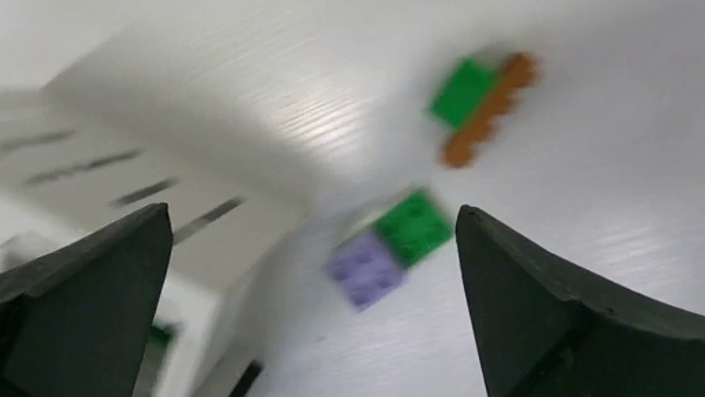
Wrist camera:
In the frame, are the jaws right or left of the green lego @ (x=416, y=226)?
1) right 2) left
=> 2
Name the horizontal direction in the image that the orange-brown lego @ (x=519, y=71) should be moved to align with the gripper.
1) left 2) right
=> 1
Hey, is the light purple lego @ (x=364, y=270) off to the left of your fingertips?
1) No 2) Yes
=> 1
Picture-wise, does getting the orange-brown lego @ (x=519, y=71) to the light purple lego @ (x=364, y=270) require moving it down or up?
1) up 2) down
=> 2
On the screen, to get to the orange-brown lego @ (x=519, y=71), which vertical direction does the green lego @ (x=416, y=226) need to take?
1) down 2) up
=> 2
